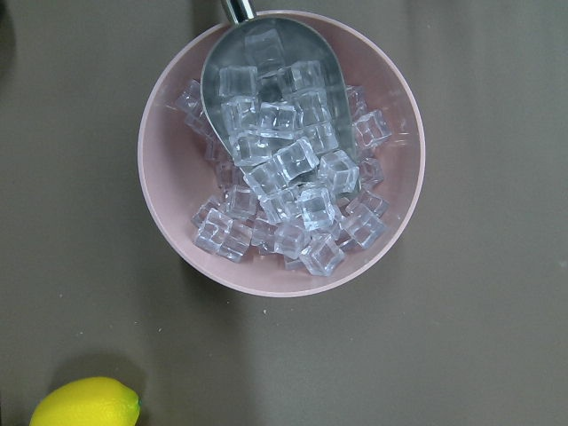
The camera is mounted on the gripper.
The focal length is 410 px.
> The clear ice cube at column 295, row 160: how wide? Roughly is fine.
3 centimeters
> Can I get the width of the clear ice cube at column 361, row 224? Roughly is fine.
3 centimeters
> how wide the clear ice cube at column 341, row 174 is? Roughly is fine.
3 centimeters
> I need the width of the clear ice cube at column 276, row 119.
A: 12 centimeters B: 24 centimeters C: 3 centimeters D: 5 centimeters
C: 3 centimeters
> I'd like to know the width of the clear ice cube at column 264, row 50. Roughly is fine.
3 centimeters
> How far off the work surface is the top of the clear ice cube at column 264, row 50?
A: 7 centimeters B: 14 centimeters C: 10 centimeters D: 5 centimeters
C: 10 centimeters
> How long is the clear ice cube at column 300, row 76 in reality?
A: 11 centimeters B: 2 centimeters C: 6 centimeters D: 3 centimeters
D: 3 centimeters
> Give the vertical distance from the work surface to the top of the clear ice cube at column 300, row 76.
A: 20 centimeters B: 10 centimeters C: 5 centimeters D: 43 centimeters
B: 10 centimeters
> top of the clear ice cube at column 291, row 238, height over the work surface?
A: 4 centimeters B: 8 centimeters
B: 8 centimeters
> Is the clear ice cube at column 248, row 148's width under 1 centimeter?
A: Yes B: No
B: No
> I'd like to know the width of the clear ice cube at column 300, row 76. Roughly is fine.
2 centimeters
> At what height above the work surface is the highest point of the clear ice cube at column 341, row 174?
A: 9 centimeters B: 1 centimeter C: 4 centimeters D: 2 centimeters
A: 9 centimeters
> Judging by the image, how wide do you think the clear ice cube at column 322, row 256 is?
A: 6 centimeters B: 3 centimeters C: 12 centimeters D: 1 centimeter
B: 3 centimeters
